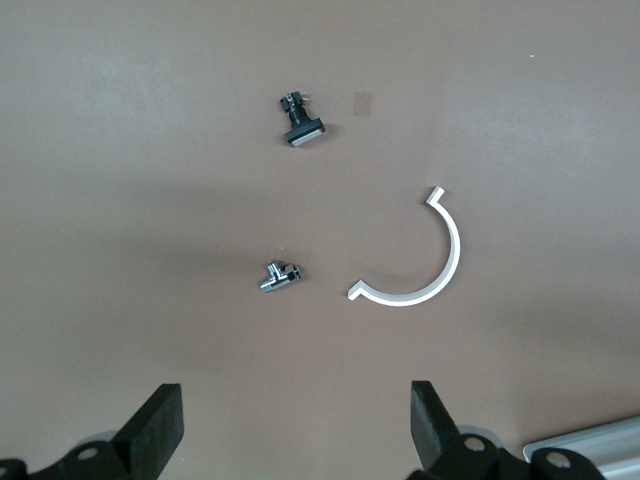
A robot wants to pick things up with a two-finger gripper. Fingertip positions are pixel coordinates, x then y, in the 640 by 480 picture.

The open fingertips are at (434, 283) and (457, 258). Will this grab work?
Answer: No

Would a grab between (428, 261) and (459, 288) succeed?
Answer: Yes

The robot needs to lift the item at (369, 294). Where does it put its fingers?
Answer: [[431, 273], [448, 287]]

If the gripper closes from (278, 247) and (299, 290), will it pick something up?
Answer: Yes

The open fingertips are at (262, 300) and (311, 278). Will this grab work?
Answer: No

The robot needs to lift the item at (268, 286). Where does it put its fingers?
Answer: [[269, 254], [287, 289]]

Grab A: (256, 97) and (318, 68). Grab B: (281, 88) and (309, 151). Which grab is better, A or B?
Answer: B

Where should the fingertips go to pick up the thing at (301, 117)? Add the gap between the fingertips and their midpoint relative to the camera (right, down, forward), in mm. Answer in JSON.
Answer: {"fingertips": [[276, 96], [323, 142]], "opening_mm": 85, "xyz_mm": [-30, -163, 507]}

